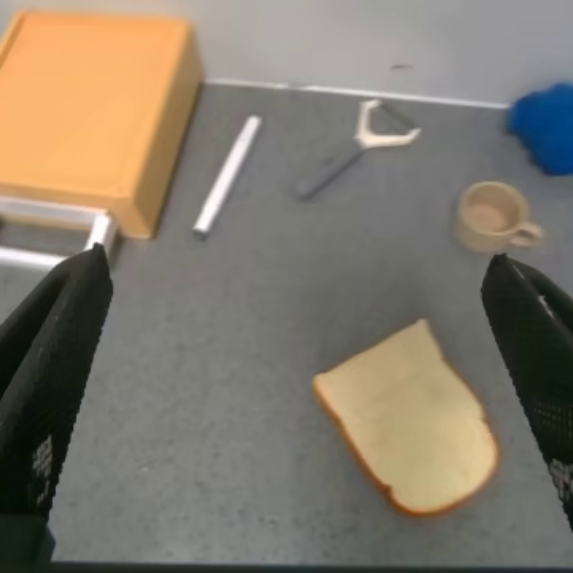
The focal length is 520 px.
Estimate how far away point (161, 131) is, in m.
0.481
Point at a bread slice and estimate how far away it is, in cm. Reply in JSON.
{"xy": [400, 403], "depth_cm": 40.4}
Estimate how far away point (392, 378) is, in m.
0.413
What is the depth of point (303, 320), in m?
0.460
